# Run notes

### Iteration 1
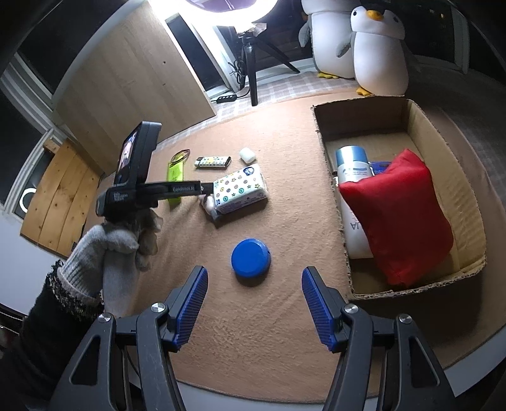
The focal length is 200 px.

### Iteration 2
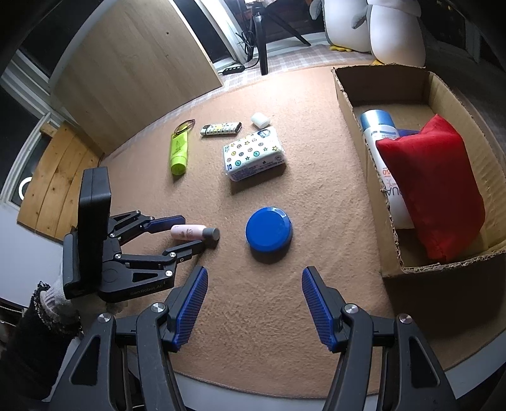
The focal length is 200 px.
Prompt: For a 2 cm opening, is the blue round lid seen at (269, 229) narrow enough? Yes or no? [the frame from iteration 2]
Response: no

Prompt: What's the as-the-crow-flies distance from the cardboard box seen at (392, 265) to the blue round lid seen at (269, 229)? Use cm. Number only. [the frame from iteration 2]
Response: 12.4

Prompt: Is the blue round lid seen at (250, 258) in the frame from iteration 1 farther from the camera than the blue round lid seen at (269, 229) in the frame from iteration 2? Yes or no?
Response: yes

